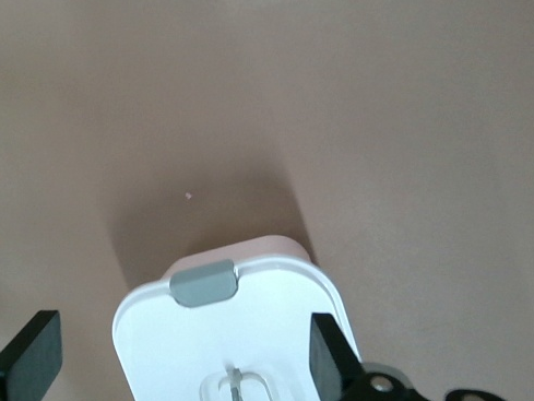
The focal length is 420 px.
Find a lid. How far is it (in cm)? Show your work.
Pixel: (206, 362)
Edge pixels: (126, 377), (348, 324)
Size in pixels = sqrt((348 - 126)^2 + (377 - 324)^2) = 228 px
True size: about 23.6 cm
Depth = focal length * true size / size in pixels = 420 * 23.6 / 228 = 43.5 cm
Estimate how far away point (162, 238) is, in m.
0.571
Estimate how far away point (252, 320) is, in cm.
40.6
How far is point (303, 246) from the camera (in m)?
0.543
